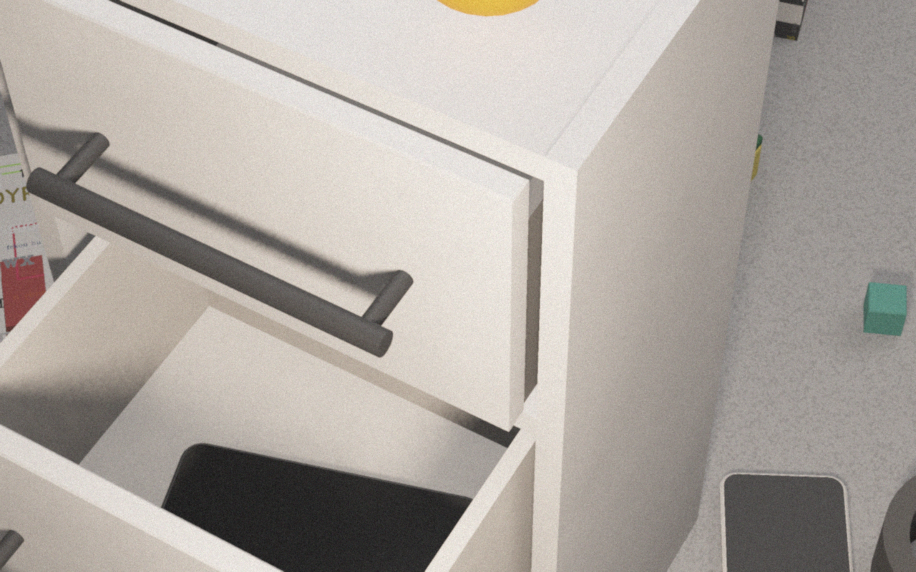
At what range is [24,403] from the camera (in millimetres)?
897

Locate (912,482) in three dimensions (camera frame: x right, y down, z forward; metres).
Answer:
(0.250, 0.108, 1.101)

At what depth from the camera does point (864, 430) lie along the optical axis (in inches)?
46.46

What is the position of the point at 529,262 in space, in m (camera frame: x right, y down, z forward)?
(0.026, -0.009, 0.731)

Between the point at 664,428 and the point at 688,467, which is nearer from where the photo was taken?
the point at 664,428

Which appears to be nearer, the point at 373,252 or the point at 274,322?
the point at 373,252

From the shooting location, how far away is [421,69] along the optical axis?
2.292 feet

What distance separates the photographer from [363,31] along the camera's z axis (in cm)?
71.1

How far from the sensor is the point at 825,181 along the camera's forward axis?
1298 mm

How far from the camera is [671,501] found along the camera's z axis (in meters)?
1.05

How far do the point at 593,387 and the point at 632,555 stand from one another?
0.764 feet

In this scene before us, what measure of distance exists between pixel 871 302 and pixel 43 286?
49.4 cm

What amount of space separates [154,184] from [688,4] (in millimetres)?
226

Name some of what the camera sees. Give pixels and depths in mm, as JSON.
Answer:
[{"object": "phone", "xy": [310, 512], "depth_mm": 941}]

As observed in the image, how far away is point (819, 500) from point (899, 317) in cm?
13.6

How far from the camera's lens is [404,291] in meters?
0.74

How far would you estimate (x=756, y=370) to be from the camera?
3.962 ft

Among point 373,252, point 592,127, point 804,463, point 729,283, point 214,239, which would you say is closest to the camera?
point 592,127
